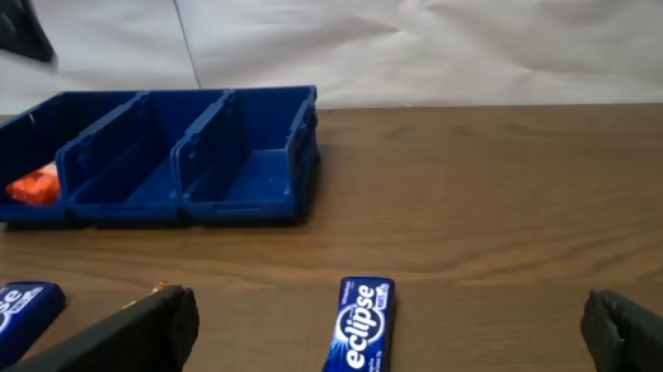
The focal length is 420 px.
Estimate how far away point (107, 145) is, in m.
0.40
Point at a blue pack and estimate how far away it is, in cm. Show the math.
Location: (358, 357)
Edges: (334, 330), (391, 335)
Apparent size = √((391 - 334)² + (335 - 330)²) = 57 px
Real size ≈ 3.6 cm
Depth = focal length · real size / apparent size = 420 · 3.6 / 57 = 26.5 cm
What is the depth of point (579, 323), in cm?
29.0
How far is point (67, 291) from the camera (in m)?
0.33
